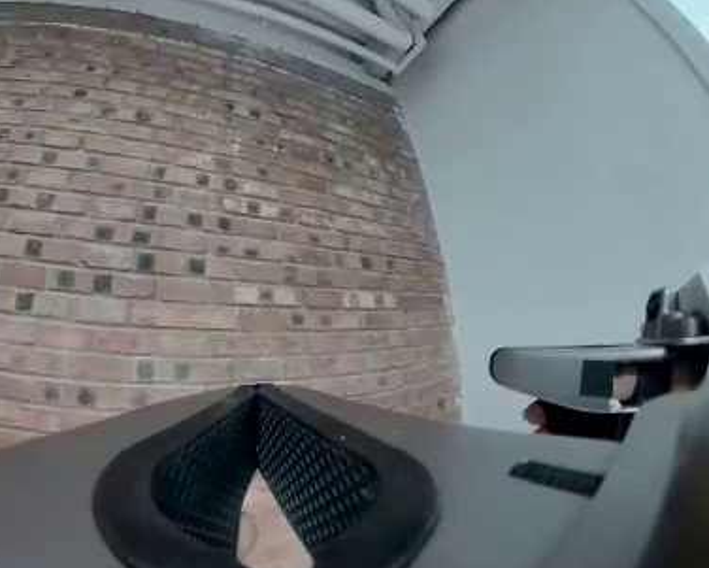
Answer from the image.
The point at (338,304) sits 31.5 inches from the camera.
As far as I can tell, the point at (38,319) is 12.8 inches from the camera.
Given the point at (498,189) and the point at (379,317), the farther one from the lens is the point at (498,189).
The z-distance from the camera to the point at (485,44) is 39.3 inches.
Looking through the camera, the point at (25,400) is about 11.2 inches away.
The estimated depth of the point at (455,363) from the camera is 43.2 inches.
The real-world distance between the point at (498,189) and the point at (485,44) is approximately 25.2 inches.
